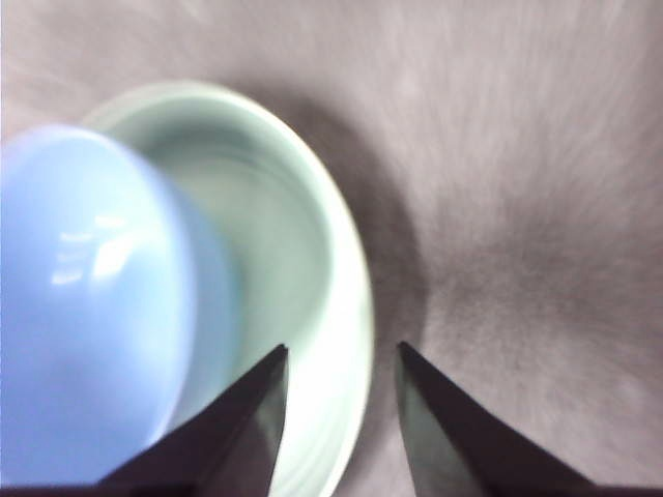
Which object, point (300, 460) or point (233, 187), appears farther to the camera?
point (233, 187)

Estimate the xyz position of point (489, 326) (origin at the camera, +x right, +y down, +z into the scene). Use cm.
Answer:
(5.0, 2.7, 15.6)

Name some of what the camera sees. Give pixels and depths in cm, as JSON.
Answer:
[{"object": "bowl", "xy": [83, 311], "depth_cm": 21.6}]

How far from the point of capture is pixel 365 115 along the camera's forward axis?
0.184m

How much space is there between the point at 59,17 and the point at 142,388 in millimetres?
236

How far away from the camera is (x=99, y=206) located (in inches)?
7.94

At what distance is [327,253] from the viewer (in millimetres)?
172

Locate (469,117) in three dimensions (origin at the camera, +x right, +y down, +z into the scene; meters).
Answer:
(0.046, -0.046, 0.165)

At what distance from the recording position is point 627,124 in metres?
0.143

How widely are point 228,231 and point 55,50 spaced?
18.4 centimetres

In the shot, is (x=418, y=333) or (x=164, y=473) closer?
(x=164, y=473)

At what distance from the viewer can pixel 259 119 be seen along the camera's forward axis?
0.175 metres

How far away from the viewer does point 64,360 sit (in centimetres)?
20.9

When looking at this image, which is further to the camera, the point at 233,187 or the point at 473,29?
the point at 233,187

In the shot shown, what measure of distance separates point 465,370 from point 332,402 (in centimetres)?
4.9

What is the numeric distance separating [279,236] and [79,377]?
11.0cm

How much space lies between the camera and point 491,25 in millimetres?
165

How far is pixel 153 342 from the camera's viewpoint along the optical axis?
0.207 metres
